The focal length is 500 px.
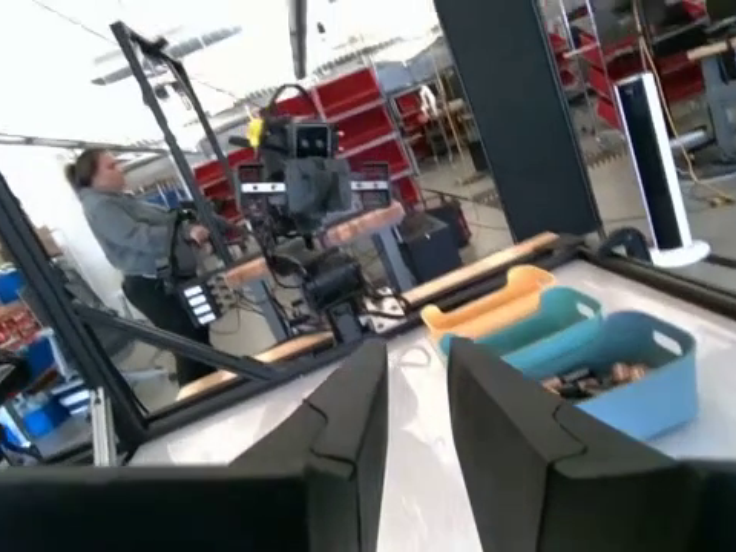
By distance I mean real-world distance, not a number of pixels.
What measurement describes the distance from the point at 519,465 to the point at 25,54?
5.069 metres

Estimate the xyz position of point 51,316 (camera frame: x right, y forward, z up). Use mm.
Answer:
(-440, 688, -56)

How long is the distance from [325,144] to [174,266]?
183.6 centimetres

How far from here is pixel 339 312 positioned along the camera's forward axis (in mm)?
755

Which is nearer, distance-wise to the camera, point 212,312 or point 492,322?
point 492,322

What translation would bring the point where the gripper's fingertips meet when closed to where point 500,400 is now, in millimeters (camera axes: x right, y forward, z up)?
(9, -33, -1)

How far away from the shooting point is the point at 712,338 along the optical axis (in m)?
0.455

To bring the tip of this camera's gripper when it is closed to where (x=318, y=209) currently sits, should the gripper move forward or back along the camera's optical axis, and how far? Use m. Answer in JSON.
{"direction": "forward", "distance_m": 0.444}

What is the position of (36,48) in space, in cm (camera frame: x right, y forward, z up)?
(-265.8, 395.2, 182.5)

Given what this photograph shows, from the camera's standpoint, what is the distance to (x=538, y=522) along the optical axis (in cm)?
6.5

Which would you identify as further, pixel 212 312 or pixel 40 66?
pixel 40 66

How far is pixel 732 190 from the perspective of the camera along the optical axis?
10.225 ft

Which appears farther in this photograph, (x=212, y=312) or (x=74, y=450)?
(x=212, y=312)

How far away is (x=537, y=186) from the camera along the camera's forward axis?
8.667ft

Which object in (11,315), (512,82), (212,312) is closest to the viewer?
(212,312)

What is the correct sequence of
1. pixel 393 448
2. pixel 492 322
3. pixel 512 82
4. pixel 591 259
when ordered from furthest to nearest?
pixel 512 82
pixel 591 259
pixel 492 322
pixel 393 448

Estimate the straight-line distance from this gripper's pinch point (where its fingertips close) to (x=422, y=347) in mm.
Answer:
610

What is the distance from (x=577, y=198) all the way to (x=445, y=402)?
237.6 cm

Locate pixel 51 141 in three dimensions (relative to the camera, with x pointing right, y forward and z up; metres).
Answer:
(-2.649, 4.137, 1.124)

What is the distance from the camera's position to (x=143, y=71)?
6.335 feet

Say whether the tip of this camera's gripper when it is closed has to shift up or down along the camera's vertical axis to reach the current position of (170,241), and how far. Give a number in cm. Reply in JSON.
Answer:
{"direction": "up", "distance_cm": 17.6}

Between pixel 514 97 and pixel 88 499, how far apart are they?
272.6cm

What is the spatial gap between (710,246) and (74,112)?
4759 millimetres

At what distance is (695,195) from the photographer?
3307 millimetres

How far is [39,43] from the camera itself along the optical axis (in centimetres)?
394.8

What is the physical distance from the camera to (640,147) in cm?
234.1

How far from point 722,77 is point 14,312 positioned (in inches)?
204.37
